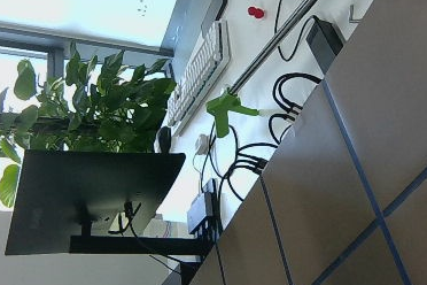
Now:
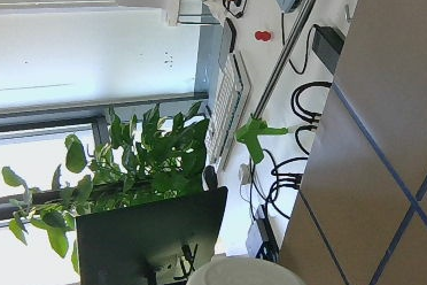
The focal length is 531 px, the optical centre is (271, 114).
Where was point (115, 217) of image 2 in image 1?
[64, 159]
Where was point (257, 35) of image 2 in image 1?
[250, 10]
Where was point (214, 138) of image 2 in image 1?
[178, 101]
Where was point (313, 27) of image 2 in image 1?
[312, 17]
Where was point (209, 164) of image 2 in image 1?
[166, 126]
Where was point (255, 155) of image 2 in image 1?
[220, 129]
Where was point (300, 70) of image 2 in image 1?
[286, 57]
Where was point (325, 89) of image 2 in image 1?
[312, 83]
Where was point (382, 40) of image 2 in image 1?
[387, 51]
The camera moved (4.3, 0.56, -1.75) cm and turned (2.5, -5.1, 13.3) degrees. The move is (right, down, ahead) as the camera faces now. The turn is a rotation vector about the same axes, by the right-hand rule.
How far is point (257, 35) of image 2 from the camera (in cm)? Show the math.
Match in image 1: (250, 10)
Lens distortion: small
With the camera's turn undone = (250, 10) rotated by (-2.5, 5.1, -13.3) degrees = (276, 36)
Shift in x = 276 - 257 = 19 px
Pixels from centre = 276 - 271 = 5 px
Depth = (focal length * move right - pixels from centre * move ahead) / shift = (531 * 4.3 - 5 * (-1.75)) / 19 = (2283.3 - (-8.75)) / 19 = 2292.05 / 19 = 120.6 cm
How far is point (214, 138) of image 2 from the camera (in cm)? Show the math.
Match in image 1: (178, 101)
Lens distortion: small
With the camera's turn undone = (178, 101) rotated by (-2.5, 5.1, -13.3) degrees = (228, 140)
Shift in x = 228 - 214 = 14 px
Pixels from centre = 228 - 271 = -43 px
Depth = (focal length * move right - pixels from centre * move ahead) / shift = (531 * 4.3 - (-43) * (-1.75)) / 14 = (2283.3 - 75.25) / 14 = 2208.05 / 14 = 157.7 cm
